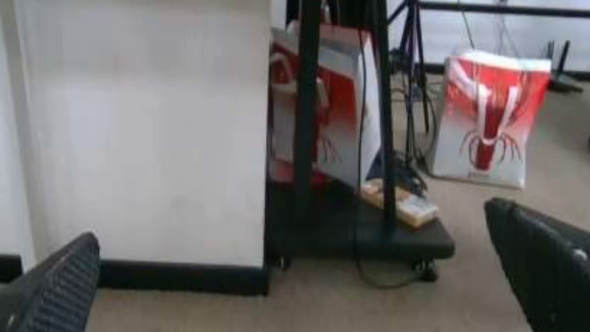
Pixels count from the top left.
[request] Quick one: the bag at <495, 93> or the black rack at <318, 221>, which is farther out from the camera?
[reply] the bag
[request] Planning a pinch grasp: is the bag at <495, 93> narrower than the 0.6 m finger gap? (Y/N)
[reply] Y
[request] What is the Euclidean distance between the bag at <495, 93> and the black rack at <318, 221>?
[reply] approximately 75.6 cm
